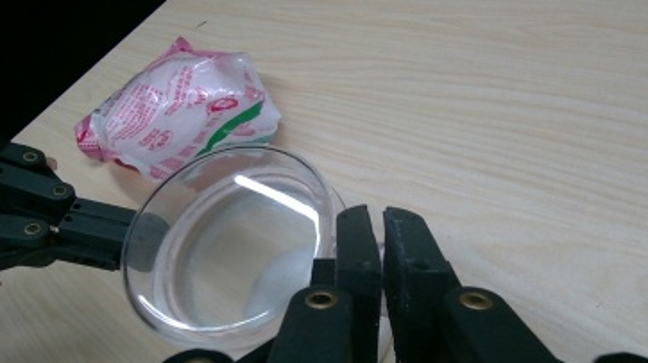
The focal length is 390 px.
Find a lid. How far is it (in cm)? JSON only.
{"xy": [224, 244], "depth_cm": 14.8}
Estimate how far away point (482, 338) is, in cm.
6.0
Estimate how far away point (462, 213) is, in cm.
23.0
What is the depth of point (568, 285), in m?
0.193
